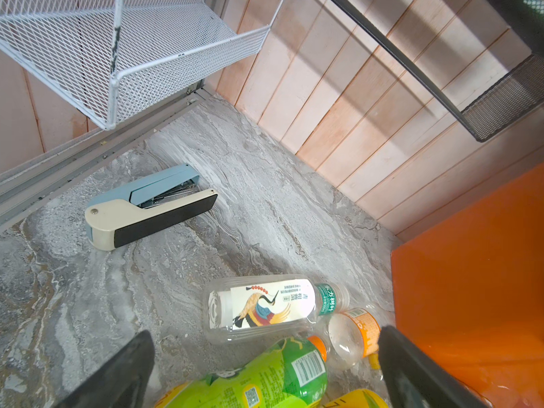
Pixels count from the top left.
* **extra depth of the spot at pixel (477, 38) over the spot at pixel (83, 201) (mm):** 125
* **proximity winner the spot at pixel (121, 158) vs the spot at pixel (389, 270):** spot at pixel (121, 158)
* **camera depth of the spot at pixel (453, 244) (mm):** 412
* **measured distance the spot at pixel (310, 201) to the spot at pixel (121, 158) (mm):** 344
